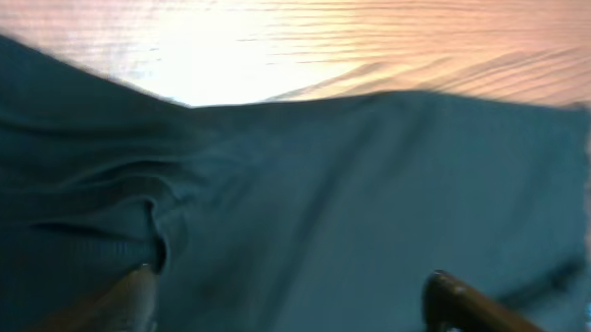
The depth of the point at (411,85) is 26.3 cm.
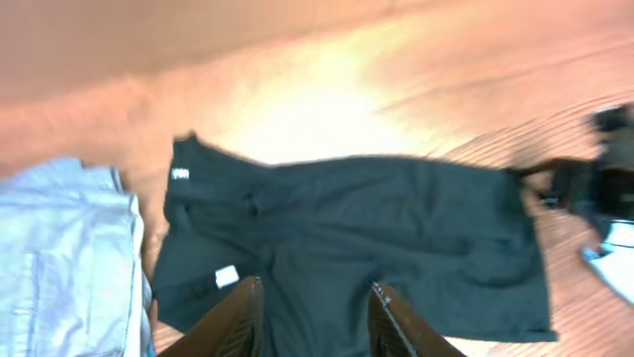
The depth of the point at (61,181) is 39.1 cm.
